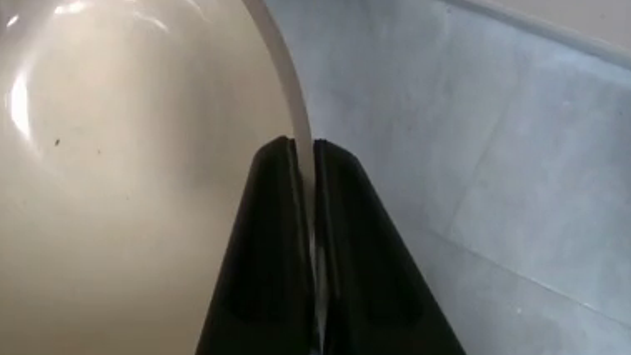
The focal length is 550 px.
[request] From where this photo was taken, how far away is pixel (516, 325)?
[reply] 0.668m, roughly.
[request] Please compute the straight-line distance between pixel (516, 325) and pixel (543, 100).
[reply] 0.271m or so.
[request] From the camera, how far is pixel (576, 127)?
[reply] Its depth is about 0.675m.
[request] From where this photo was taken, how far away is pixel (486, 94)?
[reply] That's 0.697m.
